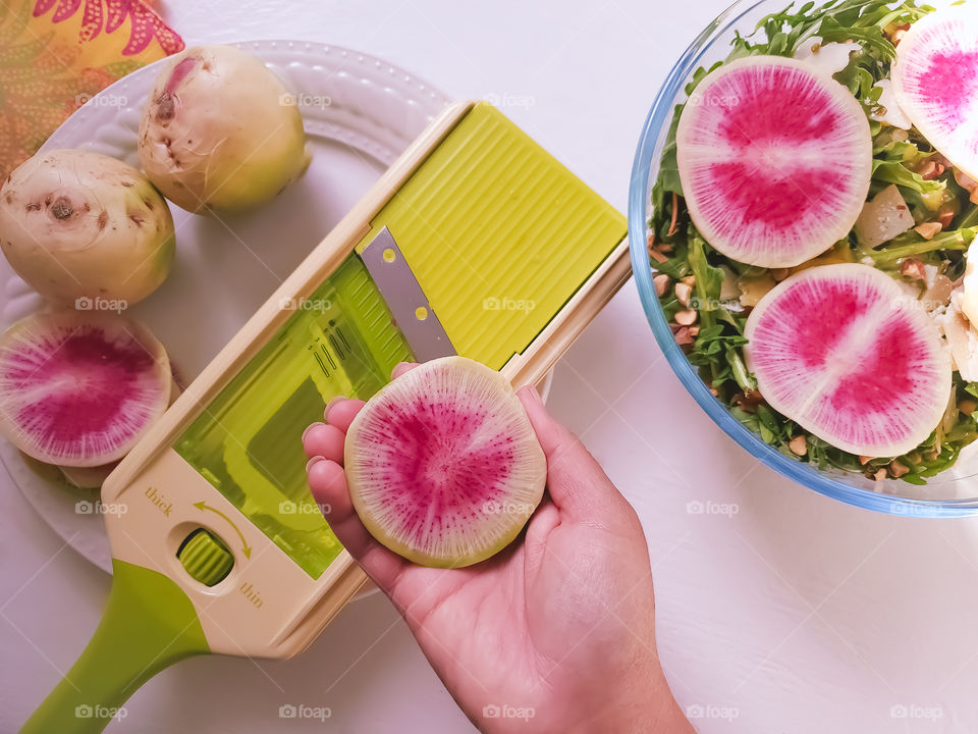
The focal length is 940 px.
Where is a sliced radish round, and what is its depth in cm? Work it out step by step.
Pixel: (444, 463)
Opposite edges: (442, 567), (450, 357)
Size in pixels = sqrt((450 - 442)**2 + (567 - 357)**2) = 210 px
Physical size ~ 7.6 cm
Depth = focal length * physical size / size in pixels = 940 * 7.6 / 210 = 34.0 cm
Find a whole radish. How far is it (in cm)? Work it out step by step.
Pixel: (220, 132)
Opposite edges: (163, 70), (277, 193)
Size in pixels = sqrt((277 - 163)**2 + (193 - 70)**2) = 168 px
Physical size ~ 6.5 cm
Depth = focal length * physical size / size in pixels = 940 * 6.5 / 168 = 36.4 cm
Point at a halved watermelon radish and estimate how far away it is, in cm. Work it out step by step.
Pixel: (772, 160)
Opposite edges: (756, 56), (791, 266)
Size in pixels = sqrt((791 - 756)**2 + (266 - 56)**2) = 213 px
Physical size ~ 7.7 cm
Depth = focal length * physical size / size in pixels = 940 * 7.7 / 213 = 34.0 cm
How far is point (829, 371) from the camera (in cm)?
34.1
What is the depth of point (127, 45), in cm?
41.5
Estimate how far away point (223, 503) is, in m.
0.366
